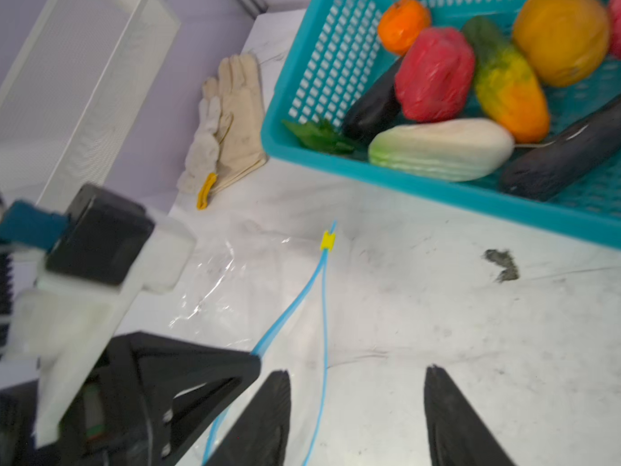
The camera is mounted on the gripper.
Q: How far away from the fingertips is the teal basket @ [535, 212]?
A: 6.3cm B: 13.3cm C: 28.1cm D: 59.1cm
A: B
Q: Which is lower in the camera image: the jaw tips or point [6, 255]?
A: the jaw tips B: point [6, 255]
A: A
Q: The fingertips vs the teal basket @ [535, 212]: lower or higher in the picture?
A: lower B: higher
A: A
